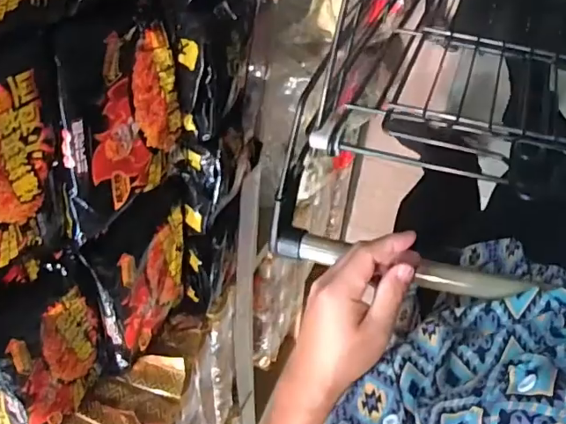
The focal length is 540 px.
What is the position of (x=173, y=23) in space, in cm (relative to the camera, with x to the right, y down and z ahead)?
(-11.0, -16.8, 47.9)

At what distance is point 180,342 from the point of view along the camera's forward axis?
26.68 inches

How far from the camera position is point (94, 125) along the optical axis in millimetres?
426

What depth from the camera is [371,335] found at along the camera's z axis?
0.413m

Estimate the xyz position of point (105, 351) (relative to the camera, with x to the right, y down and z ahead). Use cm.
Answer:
(-21.0, 15.3, 57.8)

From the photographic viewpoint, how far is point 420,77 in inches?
50.24

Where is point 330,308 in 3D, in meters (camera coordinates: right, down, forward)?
(0.034, 0.074, 0.412)

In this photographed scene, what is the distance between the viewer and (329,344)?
16.27 inches

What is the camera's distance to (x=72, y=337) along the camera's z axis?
507 mm

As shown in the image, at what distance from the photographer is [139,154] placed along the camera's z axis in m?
0.479

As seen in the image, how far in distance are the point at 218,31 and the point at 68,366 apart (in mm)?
359

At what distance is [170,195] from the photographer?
1.860 ft

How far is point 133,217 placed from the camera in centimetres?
52.6
